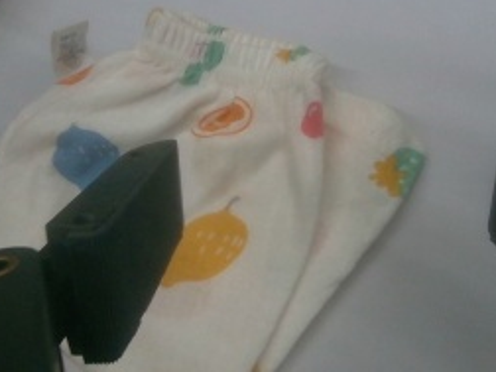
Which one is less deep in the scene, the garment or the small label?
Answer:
the garment
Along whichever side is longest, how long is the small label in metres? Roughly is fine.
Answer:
0.02 m
